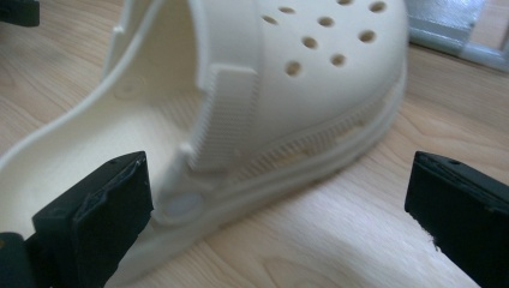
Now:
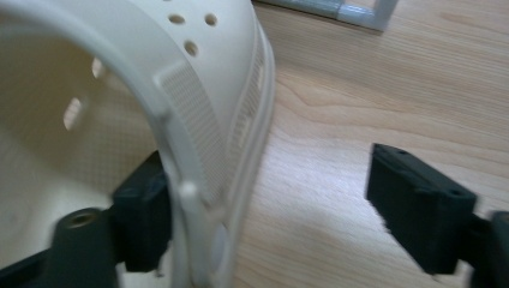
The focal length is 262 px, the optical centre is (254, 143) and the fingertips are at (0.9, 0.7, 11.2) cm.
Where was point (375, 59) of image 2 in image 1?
[498, 99]
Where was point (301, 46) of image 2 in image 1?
[418, 78]
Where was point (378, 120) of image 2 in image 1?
[504, 162]
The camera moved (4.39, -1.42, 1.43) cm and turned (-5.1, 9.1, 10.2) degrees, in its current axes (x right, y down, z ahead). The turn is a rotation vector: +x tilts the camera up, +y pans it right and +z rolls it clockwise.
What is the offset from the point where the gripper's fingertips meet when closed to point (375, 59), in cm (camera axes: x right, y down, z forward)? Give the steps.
Same point in image 1: (498, 99)
Lens distortion: small
Corrected for the turn = (498, 99) rotated by (5.1, -9.1, -10.2) degrees = (423, 46)
Shift in x = 423 - 375 = 48 px
Pixels from centre = 423 - 254 = 169 px
Depth = (focal length * move right - pixels from centre * move ahead) / shift = (262 * 4.39 - 169 * 1.43) / 48 = (1150.18 - 241.67) / 48 = 908.51 / 48 = 18.9 cm
Right of the camera = (x - centre x) * depth / focal length = (375 - 254) * 18.9 / 262 = 8.7 cm
Down from the camera = (y - centre y) * depth / focal length = (59 - 143) * 18.9 / 262 = -6.1 cm
Offset = (right, down, depth) - fingertips = (8.7, -6.1, 18.9) - (0.9, 0.7, 11.2) = (7.8, -6.8, 7.7) cm
Would the fingertips close on that exact spot? no
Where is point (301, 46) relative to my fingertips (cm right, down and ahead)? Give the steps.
Same point in image 1: (418, 78)
Lens distortion: small
Corrected for the turn = (418, 78) rotated by (5.1, -9.1, -10.2) degrees = (354, 35)
Shift in x = 354 - 301 = 53 px
Pixels from centre = 354 - 254 = 100 px
Depth = (focal length * move right - pixels from centre * move ahead) / shift = (262 * 4.39 - 100 * 1.43) / 53 = (1150.18 - 143) / 53 = 1007.18 / 53 = 19.0 cm
Right of the camera = (x - centre x) * depth / focal length = (301 - 254) * 19.0 / 262 = 3.4 cm
Down from the camera = (y - centre y) * depth / focal length = (46 - 143) * 19.0 / 262 = -7.0 cm
Offset = (right, down, depth) - fingertips = (3.4, -7.0, 19.0) - (0.9, 0.7, 11.2) = (2.5, -7.7, 7.8) cm
Would the fingertips close on that exact spot? no
